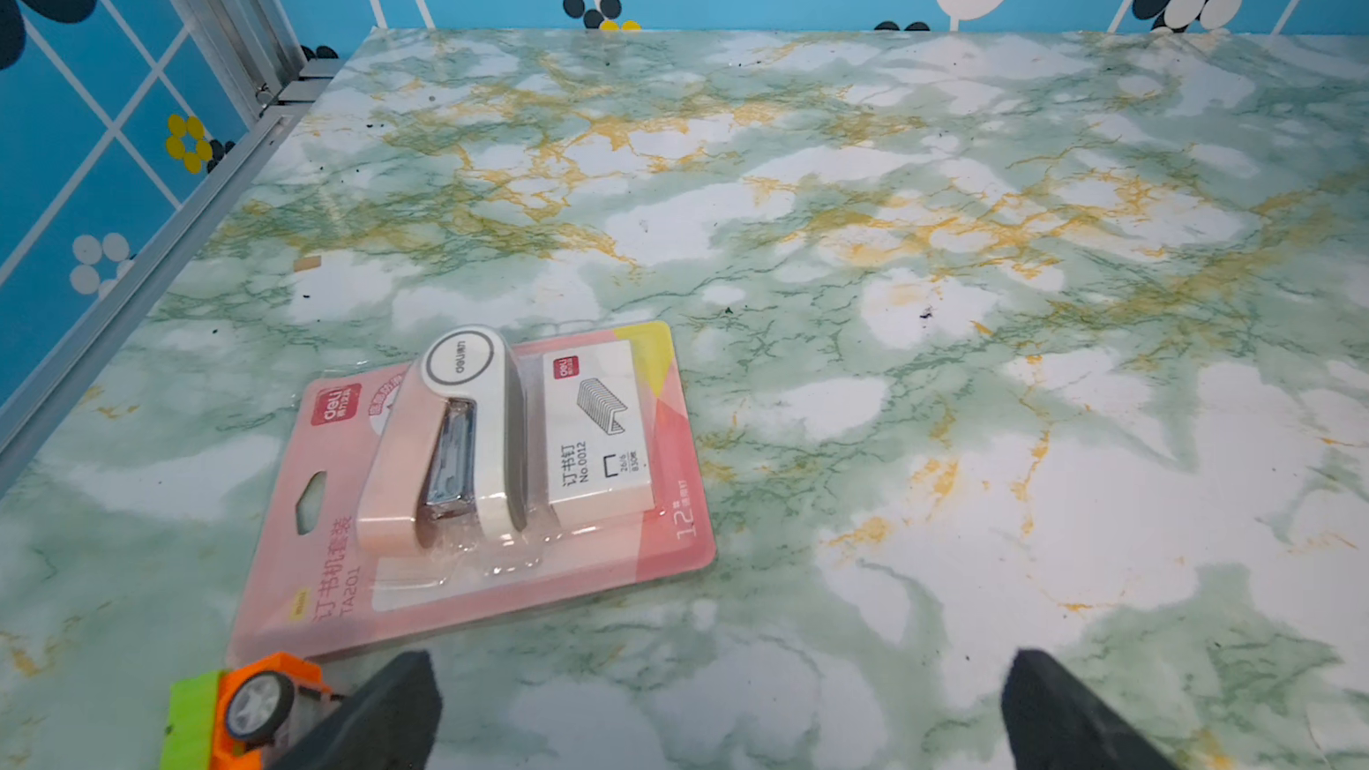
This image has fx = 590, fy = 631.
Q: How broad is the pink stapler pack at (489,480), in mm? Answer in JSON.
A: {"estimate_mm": 83}
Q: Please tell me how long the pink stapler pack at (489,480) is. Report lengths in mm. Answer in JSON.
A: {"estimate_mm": 142}
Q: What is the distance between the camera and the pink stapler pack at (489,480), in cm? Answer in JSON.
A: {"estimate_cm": 17}
